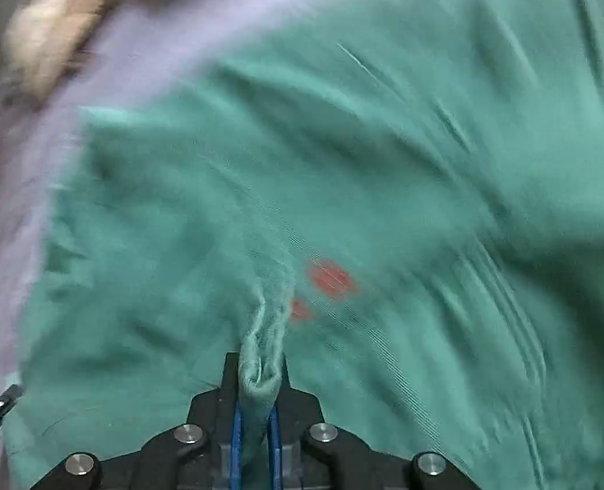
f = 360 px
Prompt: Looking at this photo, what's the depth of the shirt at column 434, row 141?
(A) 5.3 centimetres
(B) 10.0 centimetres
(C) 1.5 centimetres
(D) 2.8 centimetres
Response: B

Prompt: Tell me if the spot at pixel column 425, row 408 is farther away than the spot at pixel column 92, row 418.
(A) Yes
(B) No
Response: B

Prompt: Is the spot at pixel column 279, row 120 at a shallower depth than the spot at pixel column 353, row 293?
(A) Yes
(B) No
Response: B

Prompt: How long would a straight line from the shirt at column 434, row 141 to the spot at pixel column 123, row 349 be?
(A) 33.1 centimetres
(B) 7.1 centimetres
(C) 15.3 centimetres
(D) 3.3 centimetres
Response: C

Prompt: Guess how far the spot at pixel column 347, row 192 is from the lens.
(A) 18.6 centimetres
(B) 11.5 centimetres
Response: B

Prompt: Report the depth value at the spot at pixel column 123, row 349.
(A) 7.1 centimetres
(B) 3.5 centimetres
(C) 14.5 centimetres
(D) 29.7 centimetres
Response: C

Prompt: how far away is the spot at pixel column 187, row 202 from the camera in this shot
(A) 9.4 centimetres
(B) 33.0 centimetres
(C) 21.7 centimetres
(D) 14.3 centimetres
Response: D

